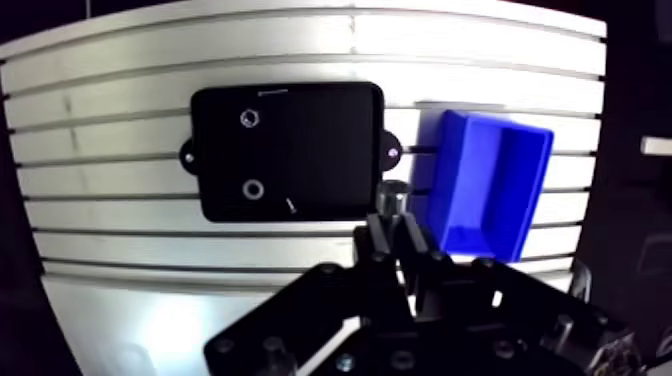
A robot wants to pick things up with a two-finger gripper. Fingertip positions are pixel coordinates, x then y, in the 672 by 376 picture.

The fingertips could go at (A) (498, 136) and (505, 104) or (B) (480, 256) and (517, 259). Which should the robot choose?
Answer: A

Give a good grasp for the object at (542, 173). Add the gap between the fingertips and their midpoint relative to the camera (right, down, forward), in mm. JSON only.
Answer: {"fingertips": [[419, 200], [467, 182]], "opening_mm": 55, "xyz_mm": [126, -1, 382]}

